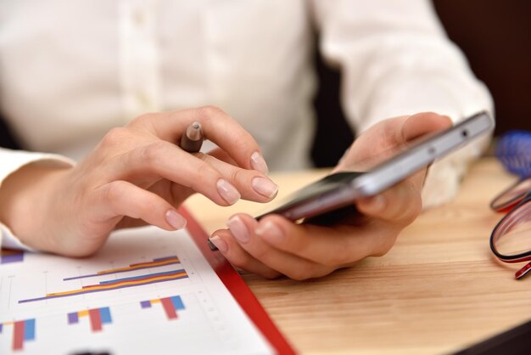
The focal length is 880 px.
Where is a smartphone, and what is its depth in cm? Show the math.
Location: (379, 173)
Edges: (257, 217), (493, 121)
Size in pixels = √((493 - 257)² + (217 - 121)²) = 255 px
True size ≈ 14.0 cm
Depth = focal length · true size / size in pixels = 880 · 14.0 / 255 = 48.3 cm
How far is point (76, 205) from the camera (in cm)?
60.9
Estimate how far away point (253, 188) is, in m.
0.561
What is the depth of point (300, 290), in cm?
56.4
